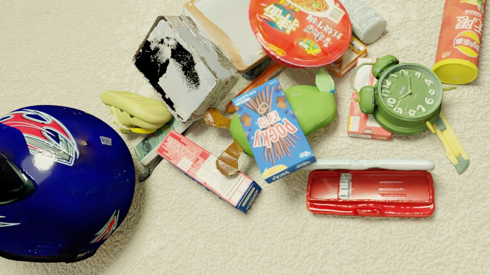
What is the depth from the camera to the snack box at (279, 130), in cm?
63.4
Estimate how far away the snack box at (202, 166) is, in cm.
72.8
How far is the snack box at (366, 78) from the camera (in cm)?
71.2
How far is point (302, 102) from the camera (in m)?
0.663
